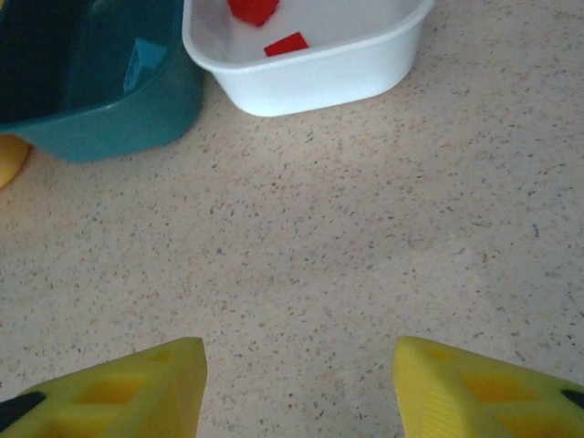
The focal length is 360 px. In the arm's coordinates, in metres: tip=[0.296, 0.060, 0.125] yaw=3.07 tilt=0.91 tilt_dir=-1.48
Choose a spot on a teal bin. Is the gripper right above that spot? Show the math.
Teal bin: pixel (100, 79)
Going straight down, the gripper lands at: (342, 371)
Gap right in the image ≈ -0.207 m
Gap up in the image ≈ 0.253 m
Image right, in the arm's axes = (cos(yaw), sin(yaw)) = (cos(3.07), sin(3.07)) = (-0.997, 0.072)
Image up, in the arm's axes = (-sin(yaw), cos(yaw)) = (-0.072, -0.997)
Move = gap right × image right + gap up × image up = -0.207 × (-0.997, 0.072) + 0.253 × (-0.072, -0.997) = (0.188, -0.267) m
Target = tip + move = (0.296, 0.060) + (0.188, -0.267) = (0.484, -0.207) m
Distance to move = √(0.188² + (-0.267)²) = 0.327 m
Lined up (within 0.02 m)? 0.327 ≥ 0.02, so no
